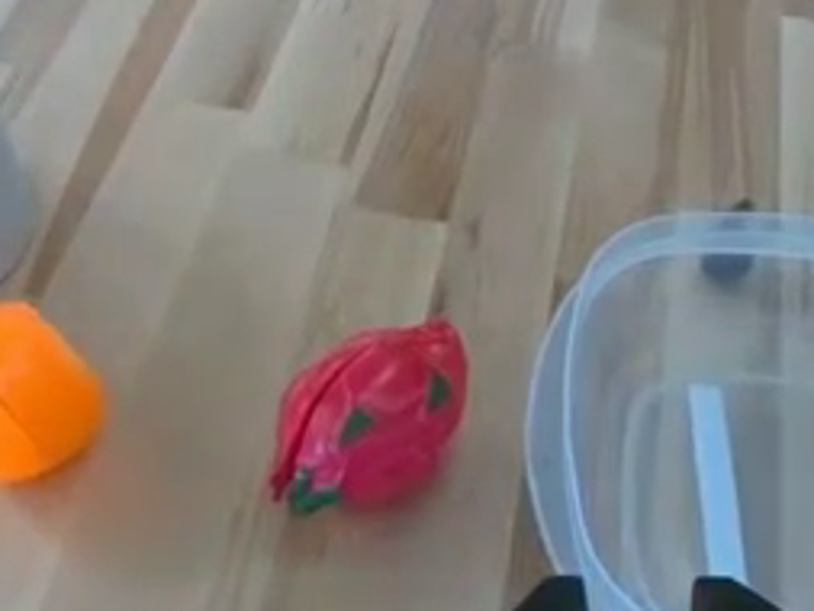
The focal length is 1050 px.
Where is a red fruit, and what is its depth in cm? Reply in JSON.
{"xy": [378, 397], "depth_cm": 30.3}
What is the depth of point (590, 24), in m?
0.479
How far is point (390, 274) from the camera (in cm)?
38.4
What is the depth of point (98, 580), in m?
0.311
